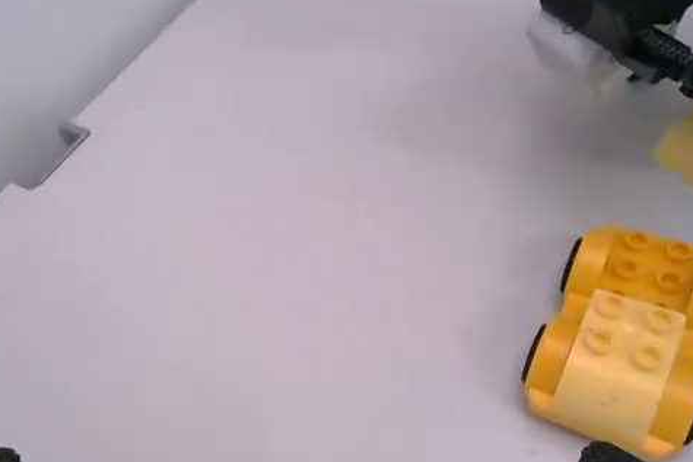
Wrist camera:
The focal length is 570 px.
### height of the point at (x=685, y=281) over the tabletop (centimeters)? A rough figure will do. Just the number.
2

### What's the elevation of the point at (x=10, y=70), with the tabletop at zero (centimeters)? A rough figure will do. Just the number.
5

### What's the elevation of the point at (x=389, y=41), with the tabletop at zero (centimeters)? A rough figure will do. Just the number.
0

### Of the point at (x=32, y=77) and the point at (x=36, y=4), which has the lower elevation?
point at (x=32, y=77)

